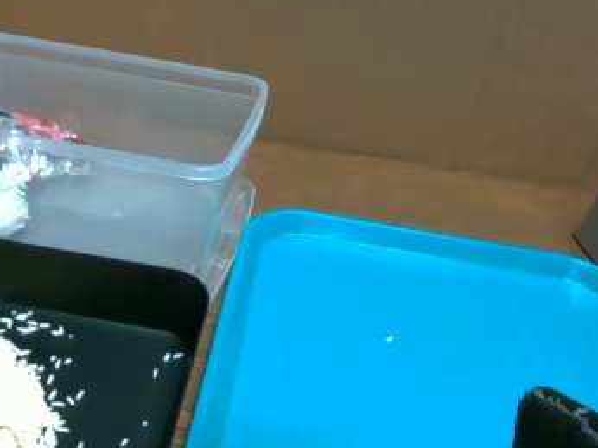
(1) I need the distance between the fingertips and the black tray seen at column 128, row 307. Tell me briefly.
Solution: 25.5 centimeters, roughly.
